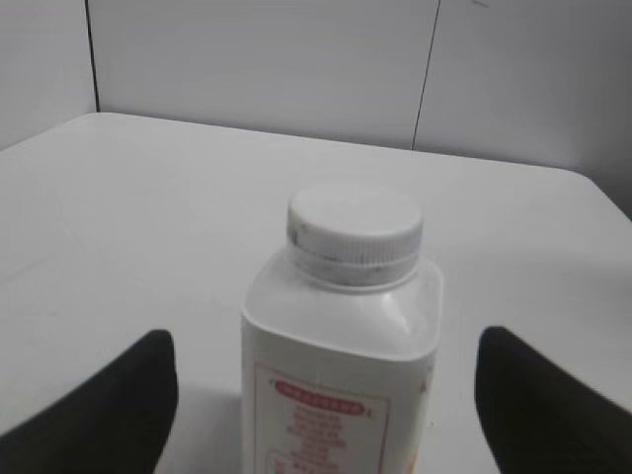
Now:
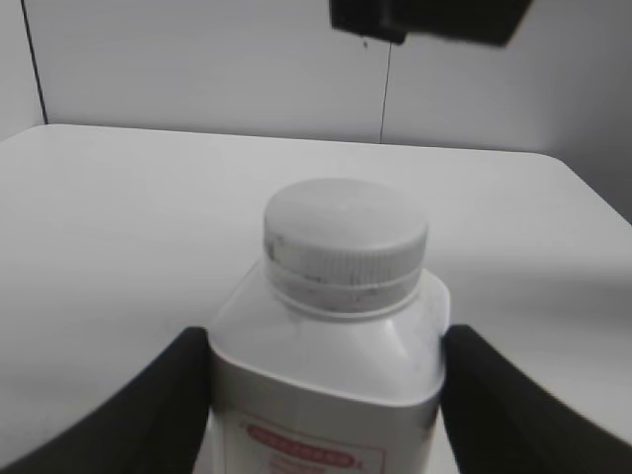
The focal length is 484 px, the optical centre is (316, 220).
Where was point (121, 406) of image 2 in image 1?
on the gripper
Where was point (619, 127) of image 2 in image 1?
out of view
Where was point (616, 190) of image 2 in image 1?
out of view
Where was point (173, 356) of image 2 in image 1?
on the gripper
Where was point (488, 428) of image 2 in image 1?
on the gripper
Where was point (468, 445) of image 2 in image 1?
on the gripper
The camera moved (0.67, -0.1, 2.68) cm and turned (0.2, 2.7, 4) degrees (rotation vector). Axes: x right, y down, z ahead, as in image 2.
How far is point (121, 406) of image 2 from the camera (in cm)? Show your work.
Same point in image 1: it moves with the camera, so can't triangulate
Depth: about 8.4 cm
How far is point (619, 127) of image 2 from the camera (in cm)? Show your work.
Same point in image 1: out of view, so can't triangulate
Depth: about 54.0 cm
